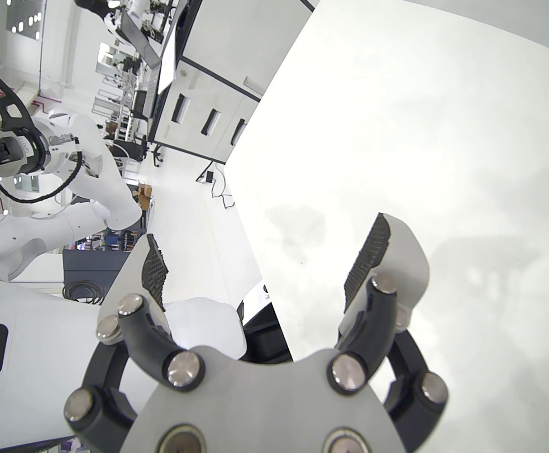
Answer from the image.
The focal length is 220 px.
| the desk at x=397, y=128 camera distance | 13.4in |
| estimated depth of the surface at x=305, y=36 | 20.8in |
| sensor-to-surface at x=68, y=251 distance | 132.7in |
